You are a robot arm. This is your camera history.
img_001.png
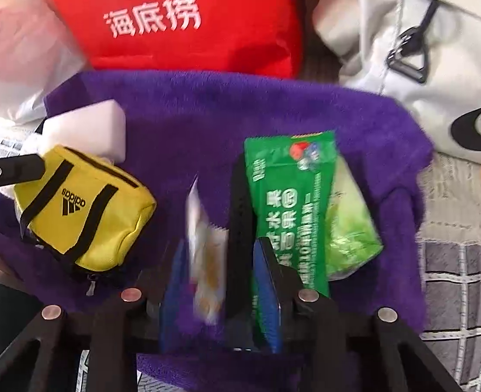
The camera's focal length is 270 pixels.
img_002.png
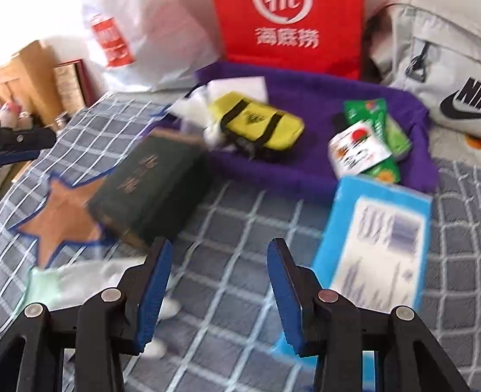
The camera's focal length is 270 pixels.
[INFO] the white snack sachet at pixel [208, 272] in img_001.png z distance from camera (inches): 5.7
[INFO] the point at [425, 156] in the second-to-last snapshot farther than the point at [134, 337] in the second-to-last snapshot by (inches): 3.0
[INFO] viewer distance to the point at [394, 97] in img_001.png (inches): 6.5
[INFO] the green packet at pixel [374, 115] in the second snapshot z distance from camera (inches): 11.6
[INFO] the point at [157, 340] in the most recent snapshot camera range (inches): 8.0
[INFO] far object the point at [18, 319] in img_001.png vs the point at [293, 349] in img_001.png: point at [18, 319] in img_001.png
